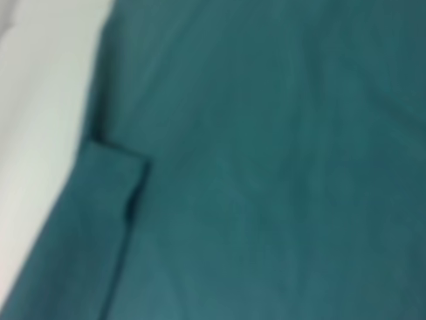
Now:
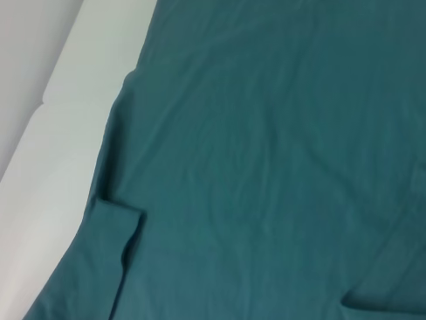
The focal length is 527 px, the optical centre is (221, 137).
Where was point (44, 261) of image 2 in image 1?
[28, 209]
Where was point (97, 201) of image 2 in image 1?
[88, 143]
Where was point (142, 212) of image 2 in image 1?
[147, 160]
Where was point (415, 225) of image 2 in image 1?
out of view
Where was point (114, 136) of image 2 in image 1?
[104, 66]
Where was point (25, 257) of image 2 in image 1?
[5, 203]
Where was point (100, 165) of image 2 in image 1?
[90, 101]
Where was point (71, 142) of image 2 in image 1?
[50, 72]
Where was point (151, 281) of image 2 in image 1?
[162, 240]
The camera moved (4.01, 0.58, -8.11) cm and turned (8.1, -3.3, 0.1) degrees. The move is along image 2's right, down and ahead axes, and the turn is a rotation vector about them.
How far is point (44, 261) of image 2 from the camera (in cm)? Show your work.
Same point in image 1: (28, 209)
Lens distortion: small
With the camera's turn undone = (28, 209) rotated by (-8.1, 3.3, -0.1) degrees = (57, 285)
Disparity in y = 285 - 261 = 24 px
Pixels from centre = 285 - 137 = 148 px
Depth = (focal length × move down - pixels from centre × move ahead) / disparity = (527 × 0.58 - 148 × (-8.11)) / 24 = (305.66 - (-1200.28)) / 24 = 1505.94 / 24 = 62.7 cm
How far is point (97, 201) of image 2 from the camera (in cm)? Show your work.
Same point in image 1: (88, 143)
Lens distortion: small
With the camera's turn undone = (88, 143) rotated by (-8.1, 3.3, -0.1) degrees = (119, 218)
Disparity in x = 119 - 97 = 22 px
Pixels from centre = 119 - 221 = -102 px
Depth = (focal length × move right - pixels from centre × move ahead) / disparity = (527 × 4.01 - (-102) × (-8.11)) / 22 = (2113.27 - 827.22) / 22 = 1286.05 / 22 = 58.5 cm
